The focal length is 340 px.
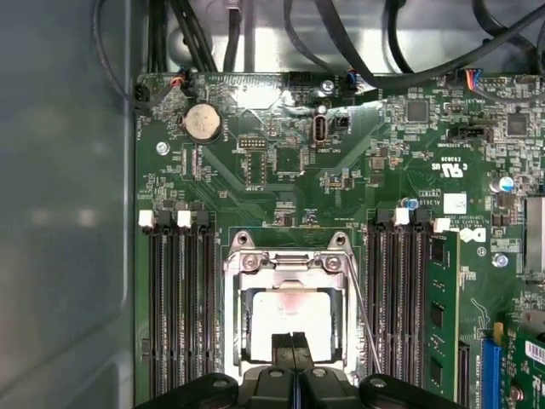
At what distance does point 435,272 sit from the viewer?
0.179m

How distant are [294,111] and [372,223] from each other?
0.078 meters

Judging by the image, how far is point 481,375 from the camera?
19.2cm

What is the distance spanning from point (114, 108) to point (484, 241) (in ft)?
0.714

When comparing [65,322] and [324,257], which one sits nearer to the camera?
[65,322]

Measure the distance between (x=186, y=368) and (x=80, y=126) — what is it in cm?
14.1

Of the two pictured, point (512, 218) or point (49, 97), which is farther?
point (512, 218)

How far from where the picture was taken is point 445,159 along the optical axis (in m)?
0.193

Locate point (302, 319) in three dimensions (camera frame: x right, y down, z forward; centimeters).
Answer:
(1.8, 6.2, 18.6)

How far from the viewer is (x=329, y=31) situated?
142 mm

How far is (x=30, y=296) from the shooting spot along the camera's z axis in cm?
11.5

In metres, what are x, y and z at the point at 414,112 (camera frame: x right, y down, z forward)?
(0.083, -0.055, 0.193)

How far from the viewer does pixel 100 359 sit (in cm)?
16.3

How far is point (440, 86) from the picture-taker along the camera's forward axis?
19.3 centimetres

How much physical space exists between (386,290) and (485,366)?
0.072 metres

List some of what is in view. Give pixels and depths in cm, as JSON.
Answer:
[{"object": "green circuit board", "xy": [282, 182], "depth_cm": 19.4}, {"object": "cpu cover", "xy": [290, 263], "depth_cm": 18.8}]

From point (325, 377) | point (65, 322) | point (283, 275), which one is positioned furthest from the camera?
point (283, 275)

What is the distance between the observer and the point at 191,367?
19.3 centimetres
